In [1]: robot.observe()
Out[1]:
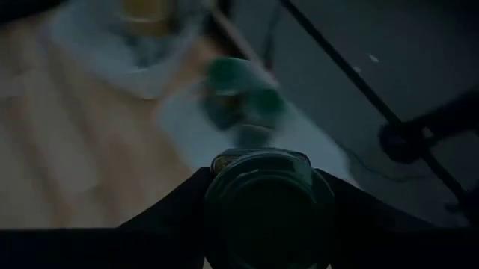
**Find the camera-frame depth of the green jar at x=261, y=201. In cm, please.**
The green jar at x=261, y=201 has a depth from the camera of 7.3 centimeters.

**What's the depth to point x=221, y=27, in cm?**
Point x=221, y=27 appears at a camera distance of 41.5 centimeters.

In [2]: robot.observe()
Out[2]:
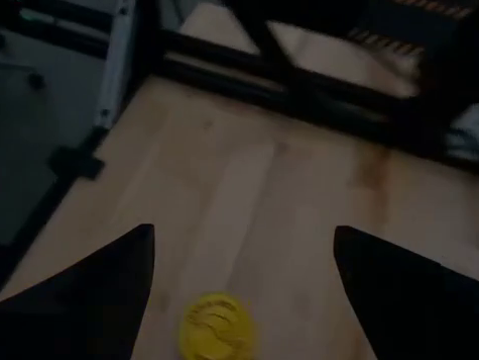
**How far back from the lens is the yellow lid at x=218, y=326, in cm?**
Measured from the camera, the yellow lid at x=218, y=326 is 20.0 centimeters away.

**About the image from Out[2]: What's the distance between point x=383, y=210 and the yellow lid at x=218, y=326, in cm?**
The yellow lid at x=218, y=326 lies at a distance from point x=383, y=210 of about 26.1 centimeters.

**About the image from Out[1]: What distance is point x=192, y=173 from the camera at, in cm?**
The distance from the camera to point x=192, y=173 is 33.4 centimeters.

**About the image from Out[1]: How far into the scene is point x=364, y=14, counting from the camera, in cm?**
The distance between the camera and point x=364, y=14 comes out to 172.2 centimeters.

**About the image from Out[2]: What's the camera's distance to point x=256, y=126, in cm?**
The distance from the camera to point x=256, y=126 is 42.8 centimeters.

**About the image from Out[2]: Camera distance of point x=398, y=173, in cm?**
Looking through the camera, point x=398, y=173 is about 41.4 centimeters away.

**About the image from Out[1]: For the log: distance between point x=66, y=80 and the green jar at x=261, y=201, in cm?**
The green jar at x=261, y=201 lies at a distance from point x=66, y=80 of about 40.2 centimeters.

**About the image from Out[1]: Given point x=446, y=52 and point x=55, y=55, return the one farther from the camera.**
Comparing point x=55, y=55 and point x=446, y=52, the more distant object is point x=446, y=52.

